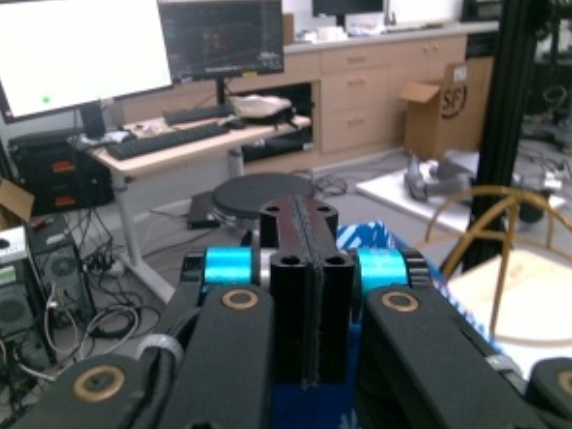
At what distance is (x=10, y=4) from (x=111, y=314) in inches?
44.26

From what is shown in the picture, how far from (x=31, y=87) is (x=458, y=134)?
264.7 centimetres

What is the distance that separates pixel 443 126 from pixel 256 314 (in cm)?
309.9

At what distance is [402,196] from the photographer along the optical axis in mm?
2479

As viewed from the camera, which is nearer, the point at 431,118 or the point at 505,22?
the point at 505,22

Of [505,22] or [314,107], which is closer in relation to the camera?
[505,22]

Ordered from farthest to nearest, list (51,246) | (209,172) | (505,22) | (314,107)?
(314,107), (209,172), (51,246), (505,22)

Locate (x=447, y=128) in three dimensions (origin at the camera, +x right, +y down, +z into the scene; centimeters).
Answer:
(109.0, -58.5, 293.7)

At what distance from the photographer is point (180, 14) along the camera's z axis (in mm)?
1636

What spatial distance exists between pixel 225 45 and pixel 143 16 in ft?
1.232

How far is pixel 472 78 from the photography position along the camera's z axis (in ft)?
9.445

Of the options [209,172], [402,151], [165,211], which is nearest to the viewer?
[209,172]

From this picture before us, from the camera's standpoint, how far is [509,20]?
1227mm

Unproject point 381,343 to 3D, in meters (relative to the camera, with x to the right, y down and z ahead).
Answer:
(0.015, 0.020, 0.068)

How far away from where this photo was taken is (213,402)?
50 mm

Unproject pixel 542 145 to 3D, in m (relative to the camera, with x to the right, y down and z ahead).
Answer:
(1.916, -0.516, 3.285)

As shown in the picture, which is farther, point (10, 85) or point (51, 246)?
point (51, 246)

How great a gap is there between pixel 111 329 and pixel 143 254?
0.576 m

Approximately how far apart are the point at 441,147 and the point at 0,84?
261.3 cm

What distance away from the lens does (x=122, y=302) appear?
1687 millimetres

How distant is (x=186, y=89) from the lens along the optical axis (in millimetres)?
2389

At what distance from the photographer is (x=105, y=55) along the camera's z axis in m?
1.436

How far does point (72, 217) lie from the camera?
97.72 inches
